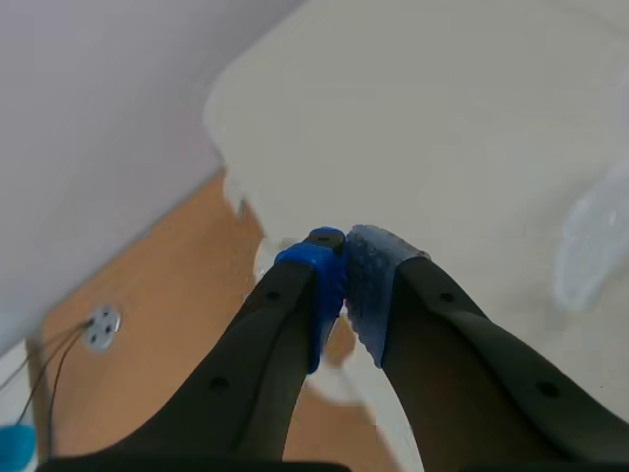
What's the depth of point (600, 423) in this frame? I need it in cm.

Approx. 5.7 centimeters.

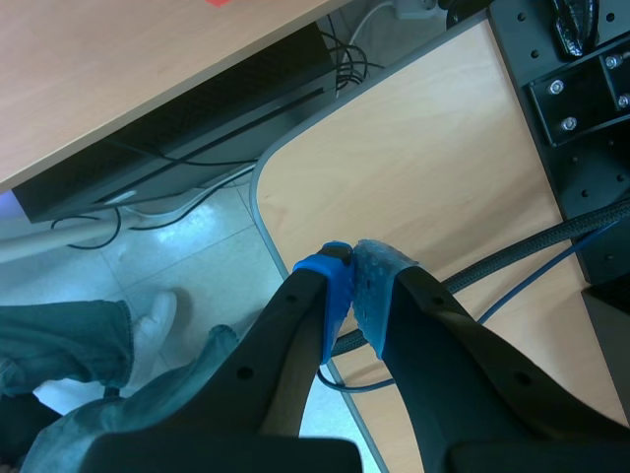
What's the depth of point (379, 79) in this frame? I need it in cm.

Approx. 32.0 centimeters.

